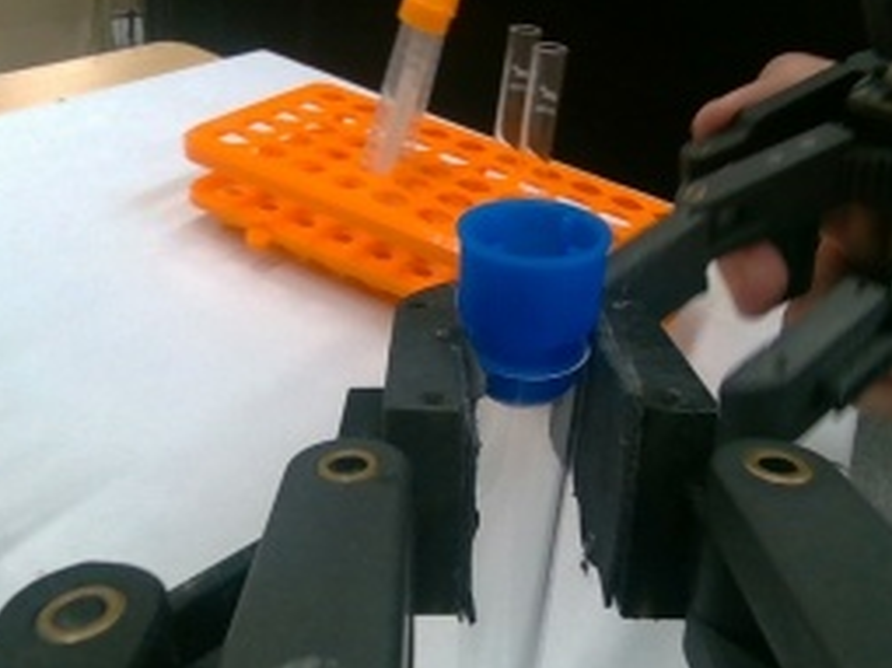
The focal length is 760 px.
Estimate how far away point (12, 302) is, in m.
0.317
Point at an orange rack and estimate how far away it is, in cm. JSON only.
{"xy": [292, 190], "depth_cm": 34.9}
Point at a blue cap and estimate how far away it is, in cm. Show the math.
Location: (536, 316)
Edges: (535, 201), (535, 400)
Apparent size = 400 - 201 = 199 px
Physical size: about 2.6 cm
Depth = focal length * physical size / apparent size = 760 * 2.6 / 199 = 9.9 cm
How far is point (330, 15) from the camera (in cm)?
134.0
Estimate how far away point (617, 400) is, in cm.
8.5
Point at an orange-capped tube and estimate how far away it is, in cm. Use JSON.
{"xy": [428, 1], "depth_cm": 32.0}
